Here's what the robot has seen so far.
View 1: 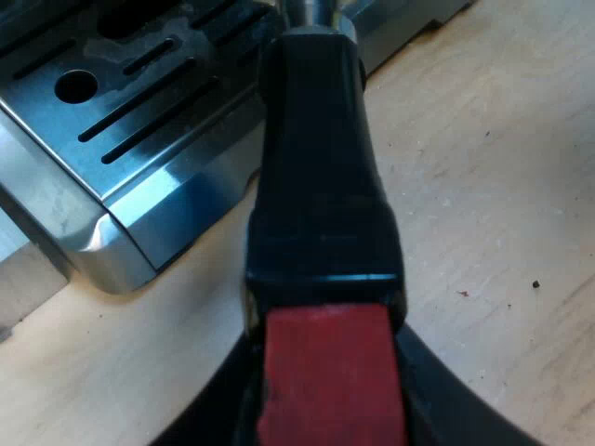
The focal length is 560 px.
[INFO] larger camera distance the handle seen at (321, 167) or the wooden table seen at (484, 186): The wooden table.
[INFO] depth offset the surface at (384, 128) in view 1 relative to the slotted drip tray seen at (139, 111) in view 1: 7.5 cm.
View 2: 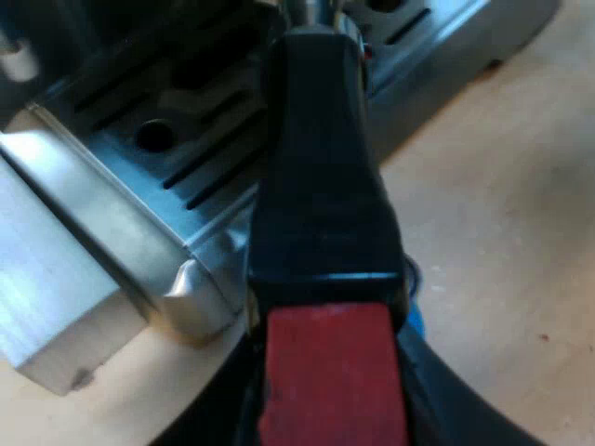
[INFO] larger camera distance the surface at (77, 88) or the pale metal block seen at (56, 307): The surface at (77, 88).
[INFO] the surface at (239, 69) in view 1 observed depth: 27.1 cm.
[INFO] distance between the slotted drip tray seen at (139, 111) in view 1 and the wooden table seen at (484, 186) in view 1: 18.7 cm.
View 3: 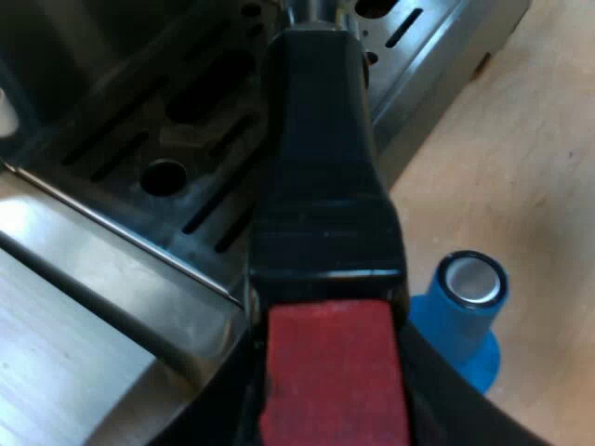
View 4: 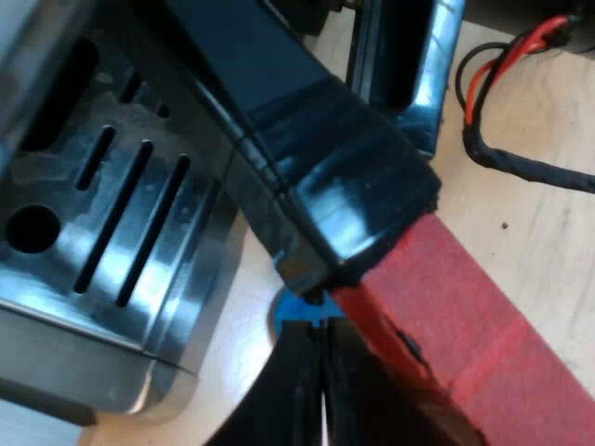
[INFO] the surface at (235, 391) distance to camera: 26.2 cm.
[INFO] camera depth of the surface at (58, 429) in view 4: 19.5 cm.
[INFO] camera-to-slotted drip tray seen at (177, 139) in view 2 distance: 27.8 cm.
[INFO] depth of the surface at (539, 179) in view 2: 32.9 cm.
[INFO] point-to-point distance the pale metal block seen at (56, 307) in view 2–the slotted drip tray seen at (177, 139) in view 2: 9.6 cm.
